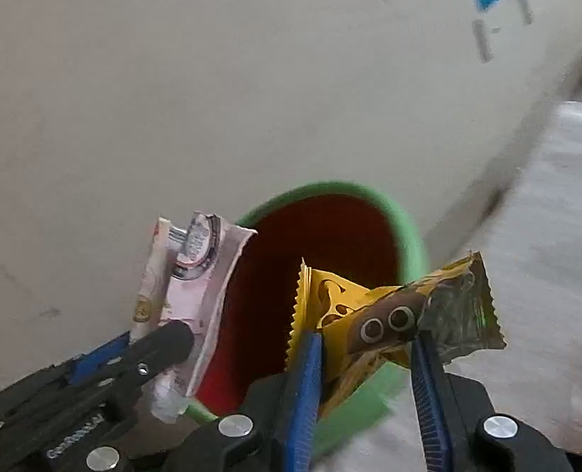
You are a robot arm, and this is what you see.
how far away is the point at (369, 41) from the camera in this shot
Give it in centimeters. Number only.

55.6

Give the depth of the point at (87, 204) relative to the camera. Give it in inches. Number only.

17.4

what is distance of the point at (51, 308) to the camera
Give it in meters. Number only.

0.456

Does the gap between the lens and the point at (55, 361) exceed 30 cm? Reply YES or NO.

YES

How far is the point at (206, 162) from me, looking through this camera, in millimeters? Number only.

502

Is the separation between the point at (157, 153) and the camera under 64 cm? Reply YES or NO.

YES

